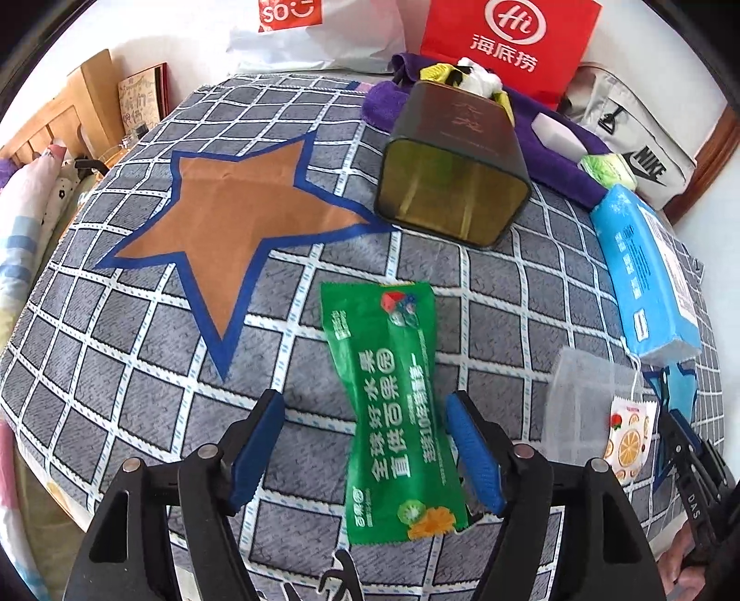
Find the depth of the green sachet at (393,416).
a) 58.8 cm b) 11.6 cm c) 34.2 cm d) 19.9 cm
-> b)
what is distance of the checked bed cover at (138,370) to the camera
a) 11.3 cm b) 5.2 cm
-> a)
How far does the dark tin at (453,175) lie from the point of view of this shot?
a) 5.8 cm b) 2.7 cm c) 12.6 cm
-> c)
The point at (156,235) is it farther from camera than the point at (542,140)?
a) Yes b) No
-> b)
Straight-line distance, the green sachet at (393,416) to the point at (525,135)?
a) 69.6 cm b) 35.0 cm
-> b)
Determine whether the brown star at (231,208) is located at a distance greater than 10 cm from the camera.
a) No b) Yes
-> b)
Let me check the distance from the checked bed cover at (138,370) to the dark tin at (453,175).
a) 33.0 cm b) 19.2 cm
-> b)
The point at (418,322) to the brown star at (231,208), how far?
a) 13.5 cm b) 58.3 cm c) 28.1 cm
-> a)
